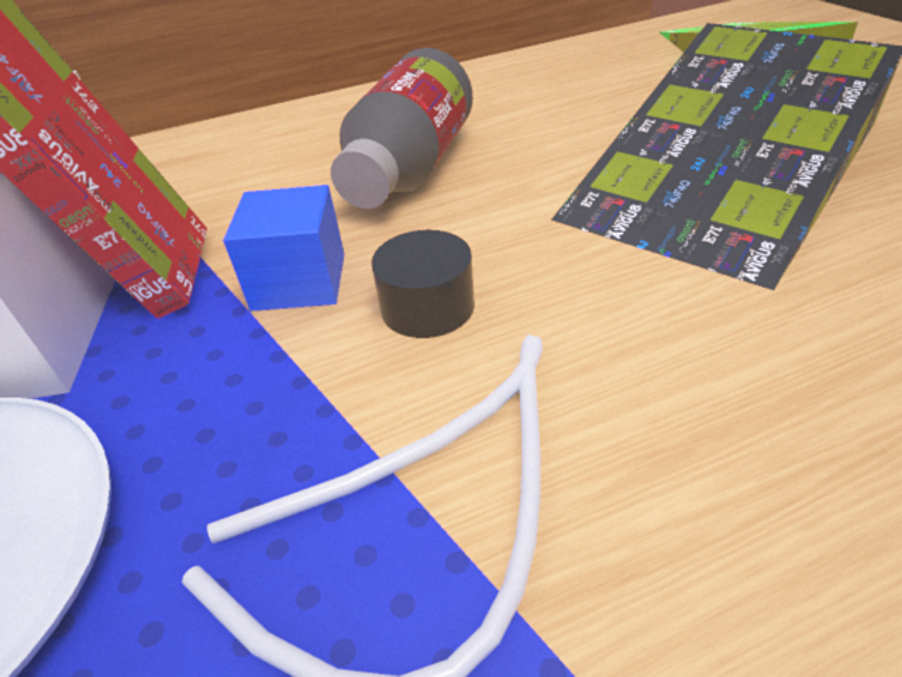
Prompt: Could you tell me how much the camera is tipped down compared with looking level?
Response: Approx. 42 deg.

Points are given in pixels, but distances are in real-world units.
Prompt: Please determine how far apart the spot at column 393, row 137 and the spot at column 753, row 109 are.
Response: Approx. 18.8cm.

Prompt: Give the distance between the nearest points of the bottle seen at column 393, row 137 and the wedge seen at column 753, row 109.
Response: Approx. 6.7cm.

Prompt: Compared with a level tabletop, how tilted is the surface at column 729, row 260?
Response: Approx. 13 deg.

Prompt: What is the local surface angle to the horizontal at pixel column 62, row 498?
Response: Approx. 0 deg.

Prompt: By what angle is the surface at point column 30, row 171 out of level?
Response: Approx. 90 deg.

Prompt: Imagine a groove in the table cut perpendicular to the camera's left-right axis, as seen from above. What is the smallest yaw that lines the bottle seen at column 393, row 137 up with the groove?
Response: Approx. 21 deg.

